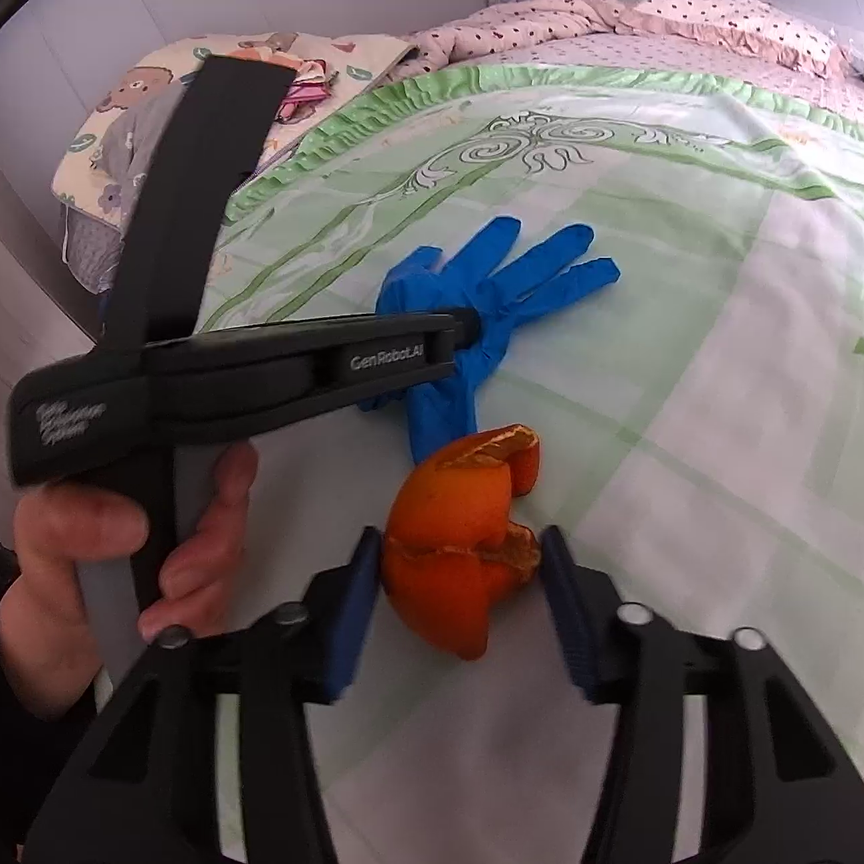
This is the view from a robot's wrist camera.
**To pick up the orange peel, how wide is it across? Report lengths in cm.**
4.2 centimetres wide.

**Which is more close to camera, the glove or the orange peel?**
The orange peel, I think.

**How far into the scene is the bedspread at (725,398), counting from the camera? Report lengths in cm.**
The depth is 13.1 centimetres.

